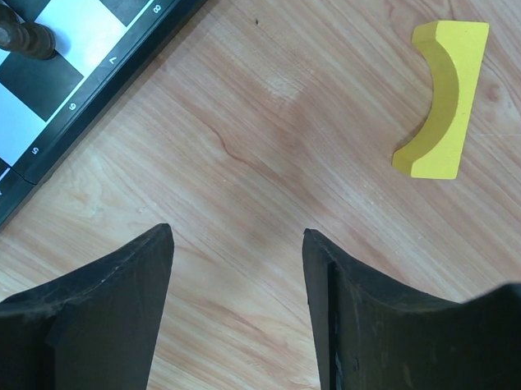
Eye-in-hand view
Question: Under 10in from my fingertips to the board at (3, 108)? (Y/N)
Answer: Y

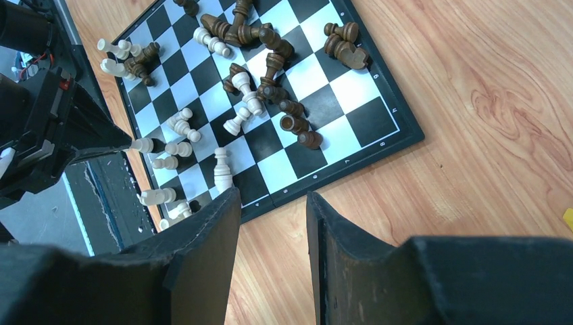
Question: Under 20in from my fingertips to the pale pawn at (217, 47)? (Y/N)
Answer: Y

